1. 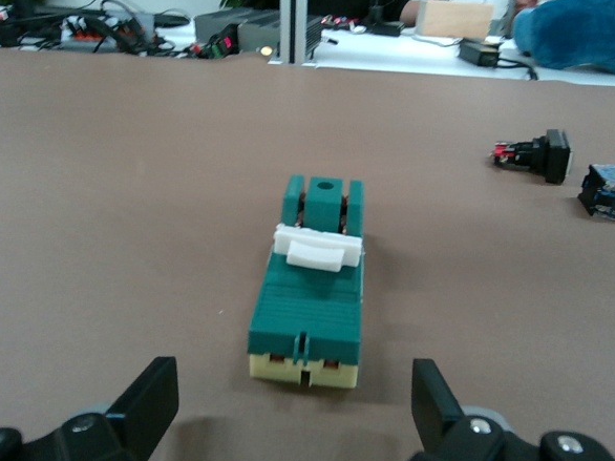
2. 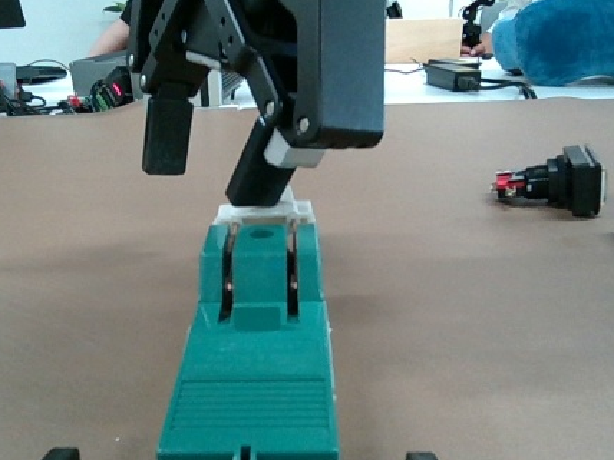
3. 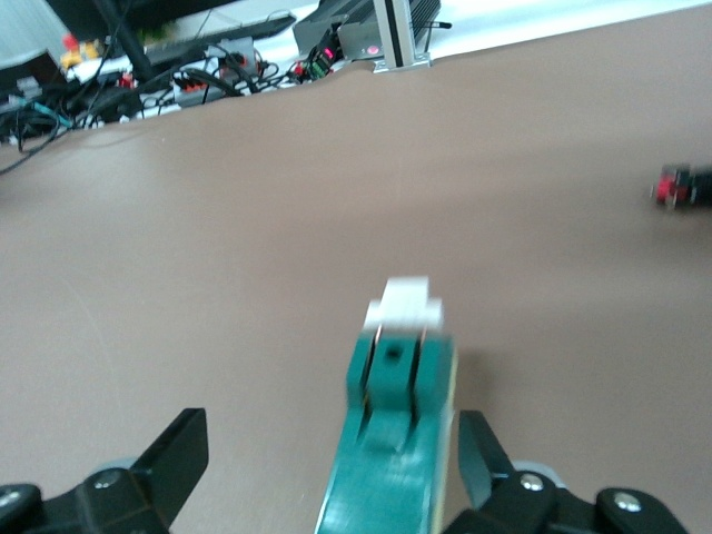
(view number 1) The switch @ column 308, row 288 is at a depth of 0.170 m.
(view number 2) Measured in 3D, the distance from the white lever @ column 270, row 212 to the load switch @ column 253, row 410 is 0.103 m.
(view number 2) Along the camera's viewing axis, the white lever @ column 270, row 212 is 0.223 m out.
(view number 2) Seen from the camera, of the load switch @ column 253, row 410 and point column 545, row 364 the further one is point column 545, row 364.
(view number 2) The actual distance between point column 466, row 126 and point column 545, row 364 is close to 0.424 m.
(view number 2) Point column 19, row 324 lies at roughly 0.228 m from the camera.
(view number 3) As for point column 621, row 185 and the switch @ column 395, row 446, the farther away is point column 621, row 185.
